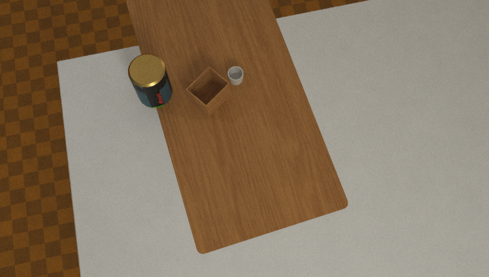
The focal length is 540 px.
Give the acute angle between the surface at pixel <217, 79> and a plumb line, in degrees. 1°
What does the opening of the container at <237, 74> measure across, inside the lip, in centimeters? 3.0 centimeters
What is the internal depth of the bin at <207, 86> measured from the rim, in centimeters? 5.2 centimeters
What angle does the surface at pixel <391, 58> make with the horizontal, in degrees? 0°
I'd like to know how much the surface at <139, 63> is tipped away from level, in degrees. 0°
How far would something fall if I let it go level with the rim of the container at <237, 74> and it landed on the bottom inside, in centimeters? 2.3 centimeters
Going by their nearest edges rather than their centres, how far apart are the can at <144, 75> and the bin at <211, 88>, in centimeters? 3.7 centimeters
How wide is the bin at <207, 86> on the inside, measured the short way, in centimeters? 5.3 centimeters
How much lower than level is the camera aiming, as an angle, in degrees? 70°
